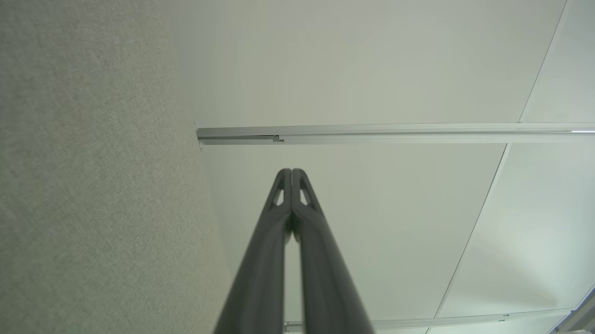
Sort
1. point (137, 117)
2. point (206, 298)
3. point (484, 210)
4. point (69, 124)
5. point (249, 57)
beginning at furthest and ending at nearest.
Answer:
point (484, 210)
point (249, 57)
point (206, 298)
point (137, 117)
point (69, 124)

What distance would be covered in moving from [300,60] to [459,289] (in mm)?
1221

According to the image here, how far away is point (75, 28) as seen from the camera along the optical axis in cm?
16.3

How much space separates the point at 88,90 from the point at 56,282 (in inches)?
5.52

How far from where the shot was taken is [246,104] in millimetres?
663

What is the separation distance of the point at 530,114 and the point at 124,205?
1008mm

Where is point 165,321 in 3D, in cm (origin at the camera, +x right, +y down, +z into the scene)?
(-15.3, 18.7, 25.7)

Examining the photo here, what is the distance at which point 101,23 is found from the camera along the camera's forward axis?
0.188 metres

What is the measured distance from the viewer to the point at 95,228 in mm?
175

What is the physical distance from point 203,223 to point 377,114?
559 mm

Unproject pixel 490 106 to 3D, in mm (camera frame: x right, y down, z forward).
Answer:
(585, -164, 671)

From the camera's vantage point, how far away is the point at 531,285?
1028 millimetres

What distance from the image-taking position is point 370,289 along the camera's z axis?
1024 millimetres

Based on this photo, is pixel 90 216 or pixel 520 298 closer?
pixel 90 216

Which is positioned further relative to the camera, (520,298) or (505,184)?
(520,298)

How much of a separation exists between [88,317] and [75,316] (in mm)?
12

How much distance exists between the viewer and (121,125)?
20.8 centimetres

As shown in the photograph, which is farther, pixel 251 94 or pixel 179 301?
pixel 251 94

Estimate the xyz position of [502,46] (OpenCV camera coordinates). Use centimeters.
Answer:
(55.9, -31.4, 59.4)

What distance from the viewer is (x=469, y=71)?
629 mm

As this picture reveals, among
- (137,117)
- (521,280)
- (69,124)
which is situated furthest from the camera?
(521,280)

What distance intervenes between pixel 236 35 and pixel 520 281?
156.4 centimetres

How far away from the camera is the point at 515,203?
2.688ft
